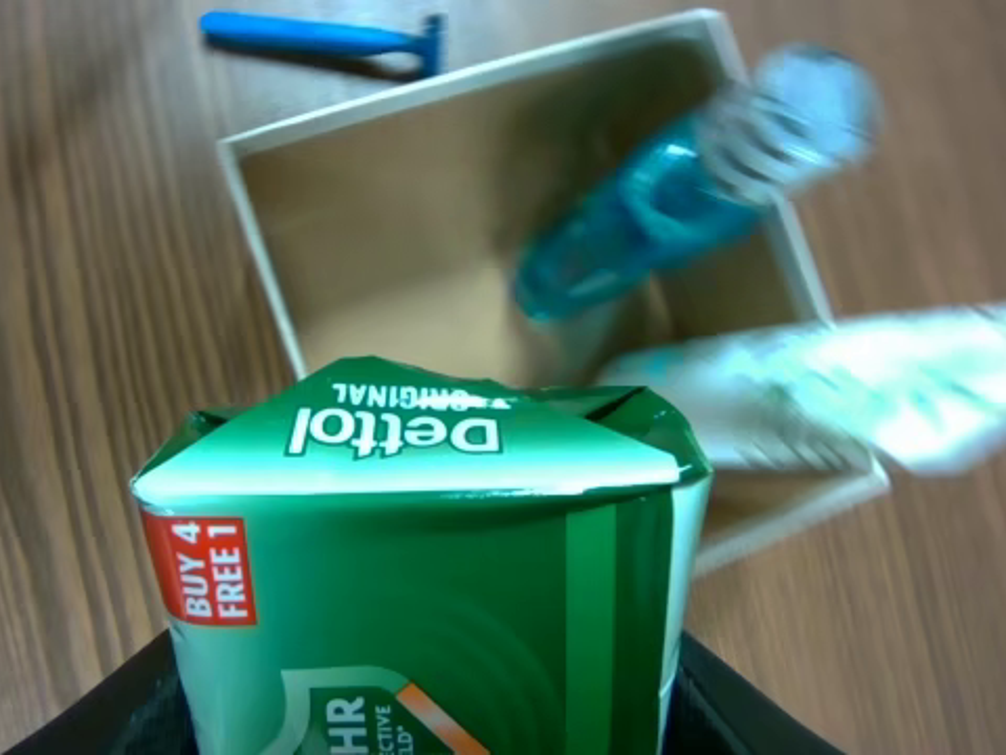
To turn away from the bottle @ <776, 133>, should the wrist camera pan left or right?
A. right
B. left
B
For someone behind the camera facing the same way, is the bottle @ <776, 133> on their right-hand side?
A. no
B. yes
B
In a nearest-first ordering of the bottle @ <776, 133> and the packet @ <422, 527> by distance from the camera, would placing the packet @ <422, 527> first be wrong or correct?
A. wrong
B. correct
B
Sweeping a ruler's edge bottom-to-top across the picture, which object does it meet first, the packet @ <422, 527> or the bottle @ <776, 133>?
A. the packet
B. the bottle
A
